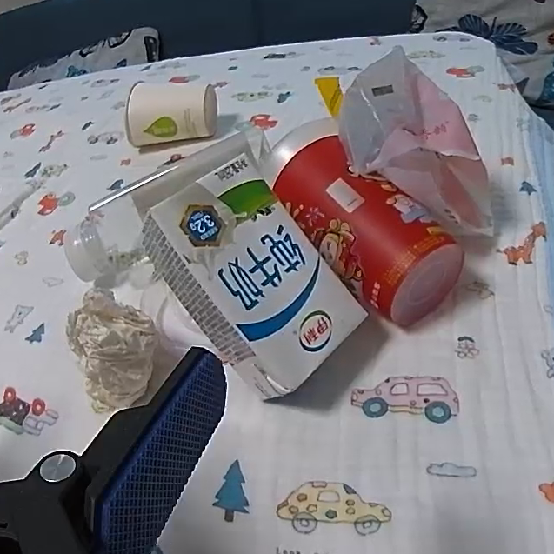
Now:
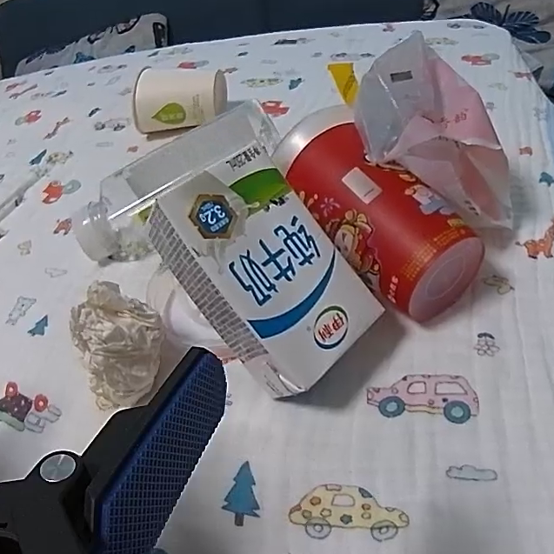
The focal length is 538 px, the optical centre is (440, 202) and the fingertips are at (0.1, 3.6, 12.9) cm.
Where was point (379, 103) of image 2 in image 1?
[362, 117]
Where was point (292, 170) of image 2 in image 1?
[279, 181]
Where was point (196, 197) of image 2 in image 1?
[186, 208]
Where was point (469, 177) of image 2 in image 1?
[449, 187]
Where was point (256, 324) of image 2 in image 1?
[244, 328]
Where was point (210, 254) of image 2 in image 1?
[201, 261]
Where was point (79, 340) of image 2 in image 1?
[76, 345]
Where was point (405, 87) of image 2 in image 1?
[387, 101]
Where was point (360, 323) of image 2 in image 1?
[344, 327]
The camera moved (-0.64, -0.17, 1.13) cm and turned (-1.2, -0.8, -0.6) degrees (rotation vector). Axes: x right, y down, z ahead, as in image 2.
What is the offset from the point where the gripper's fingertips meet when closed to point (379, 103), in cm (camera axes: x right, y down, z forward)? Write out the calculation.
Match in image 1: (362, 117)
Lens distortion: small
Corrected for the turn = (362, 117) rotated by (1.2, 0.8, 0.6) degrees = (370, 105)
Disparity in x = 370 - 379 = -9 px, too small to triangulate
Depth by eye ≈ 29.0 cm
Right of the camera = (x - centre x) * depth / focal length = (379 - 440) * 29.0 / 538 = -3.3 cm
Down from the camera = (y - centre y) * depth / focal length = (103 - 202) * 29.0 / 538 = -5.3 cm
From the fingertips = (right, down, depth) - fingertips = (-3.3, -5.3, 29.0) - (0.1, 3.6, 12.9) = (-3.4, -8.9, 16.1) cm
Would the fingertips close on that exact spot? no
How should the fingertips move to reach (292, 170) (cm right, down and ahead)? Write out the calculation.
Match in image 1: (279, 181)
Lens distortion: small
Corrected for the turn = (279, 181) rotated by (1.2, 0.8, 0.6) degrees = (287, 168)
Disparity in x = 287 - 292 = -5 px, too small to triangulate
Depth by eye ≈ 29.6 cm
Right of the camera ≈ -8.4 cm
Down from the camera ≈ -1.8 cm
From the fingertips = (right, down, depth) - fingertips = (-8.4, -1.8, 29.6) - (0.1, 3.6, 12.9) = (-8.5, -5.4, 16.7) cm
Would the fingertips close on that exact spot? no
